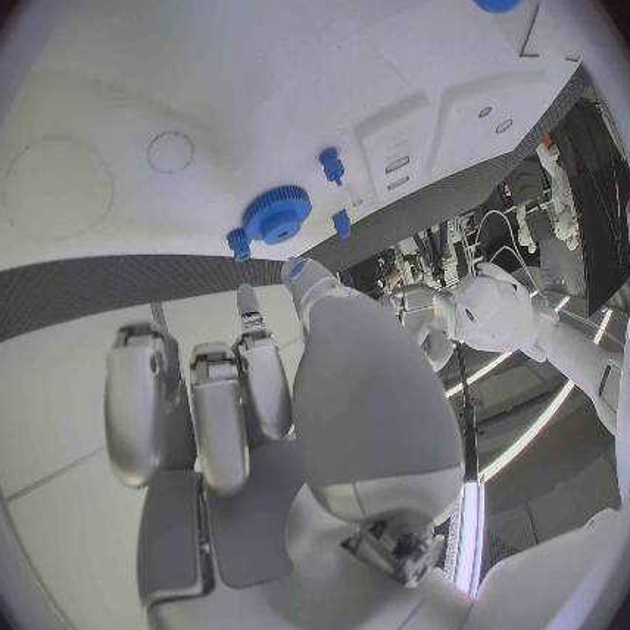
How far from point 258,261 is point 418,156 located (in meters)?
0.225

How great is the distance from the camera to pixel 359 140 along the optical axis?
11.7cm

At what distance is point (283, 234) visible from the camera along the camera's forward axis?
0.171 m

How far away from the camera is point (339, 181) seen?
129 millimetres

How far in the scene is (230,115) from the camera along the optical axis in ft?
0.221

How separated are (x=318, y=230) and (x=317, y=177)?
11.0 centimetres

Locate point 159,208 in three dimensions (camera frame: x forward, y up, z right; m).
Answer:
(0.094, 0.054, -0.095)

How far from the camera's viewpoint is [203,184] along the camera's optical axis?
0.099m

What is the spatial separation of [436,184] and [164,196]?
0.323 metres

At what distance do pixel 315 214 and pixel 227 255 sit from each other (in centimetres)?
10.5

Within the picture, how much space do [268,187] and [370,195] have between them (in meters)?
0.124

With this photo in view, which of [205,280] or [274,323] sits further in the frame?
[274,323]

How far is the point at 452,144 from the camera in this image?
0.138 m

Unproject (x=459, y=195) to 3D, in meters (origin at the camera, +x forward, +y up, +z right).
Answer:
(0.323, 0.200, 0.301)

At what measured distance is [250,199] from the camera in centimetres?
13.7

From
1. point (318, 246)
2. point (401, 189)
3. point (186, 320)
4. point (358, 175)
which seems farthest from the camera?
point (186, 320)

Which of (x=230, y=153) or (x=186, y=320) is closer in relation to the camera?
(x=230, y=153)

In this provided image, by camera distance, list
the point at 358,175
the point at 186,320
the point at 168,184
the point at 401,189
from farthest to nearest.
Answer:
the point at 186,320 > the point at 401,189 > the point at 358,175 > the point at 168,184

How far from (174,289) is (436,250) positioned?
81.3cm

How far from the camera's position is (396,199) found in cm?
24.2

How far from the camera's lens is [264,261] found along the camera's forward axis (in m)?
0.285

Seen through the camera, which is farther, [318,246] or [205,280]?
[318,246]

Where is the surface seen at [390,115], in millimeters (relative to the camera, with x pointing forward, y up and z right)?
(99, 102, 49)
